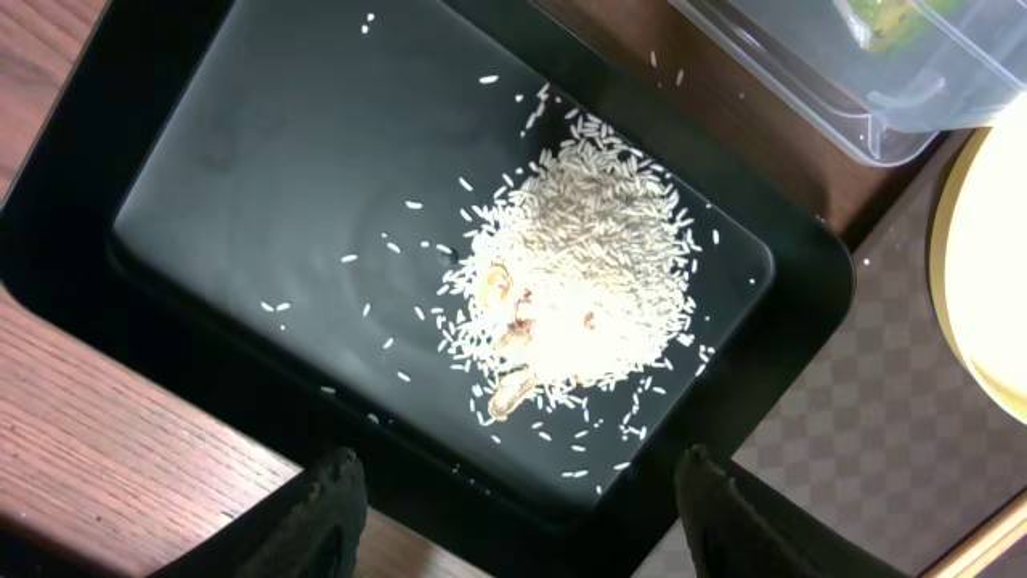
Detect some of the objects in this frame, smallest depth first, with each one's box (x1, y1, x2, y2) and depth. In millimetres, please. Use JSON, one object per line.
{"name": "clear plastic container", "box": [671, 0, 1027, 167], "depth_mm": 199}
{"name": "black tray", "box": [0, 0, 852, 575], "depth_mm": 216}
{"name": "white rice pile", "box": [443, 116, 701, 405], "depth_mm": 217}
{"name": "brown checkered placemat", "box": [635, 183, 1027, 578], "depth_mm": 248}

